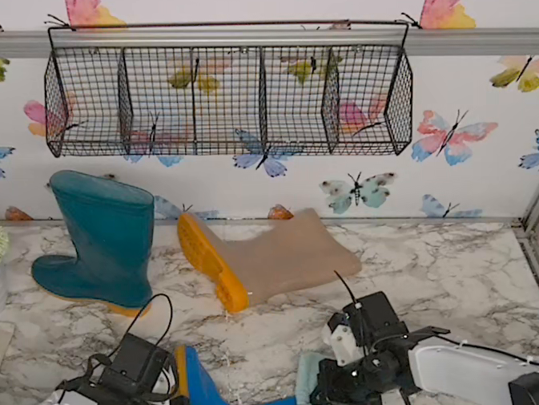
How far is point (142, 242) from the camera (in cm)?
95.3
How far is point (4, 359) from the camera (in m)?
1.027
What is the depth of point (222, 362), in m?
1.032
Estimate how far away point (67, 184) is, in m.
0.938
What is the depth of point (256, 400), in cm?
98.2
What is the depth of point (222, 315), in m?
1.090
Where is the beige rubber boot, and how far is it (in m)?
(303, 248), 1.181 m
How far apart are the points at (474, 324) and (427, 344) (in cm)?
43.0
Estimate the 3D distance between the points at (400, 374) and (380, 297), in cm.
12.3
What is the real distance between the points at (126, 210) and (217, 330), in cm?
28.5
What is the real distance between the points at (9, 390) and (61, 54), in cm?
54.7
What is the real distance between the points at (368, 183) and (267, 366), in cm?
44.1
